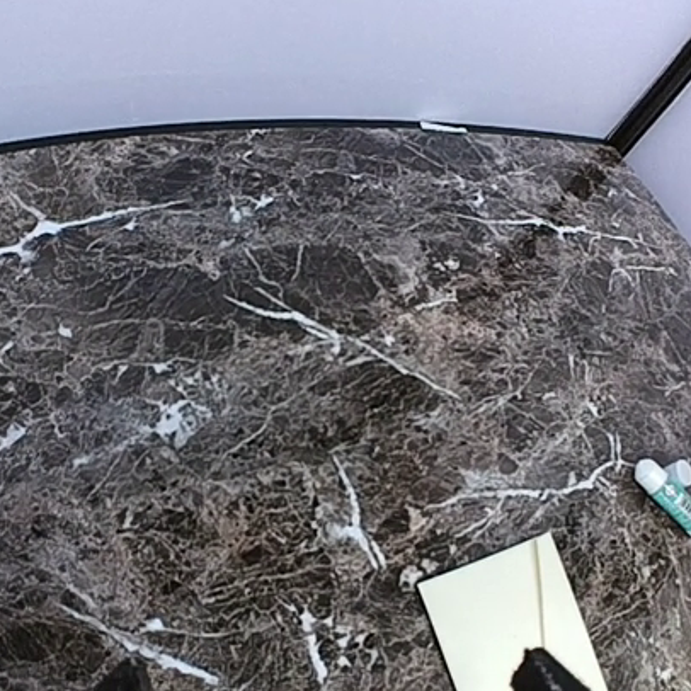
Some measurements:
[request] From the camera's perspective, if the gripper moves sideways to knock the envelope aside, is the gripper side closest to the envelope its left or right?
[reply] right
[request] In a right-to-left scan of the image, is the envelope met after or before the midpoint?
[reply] before
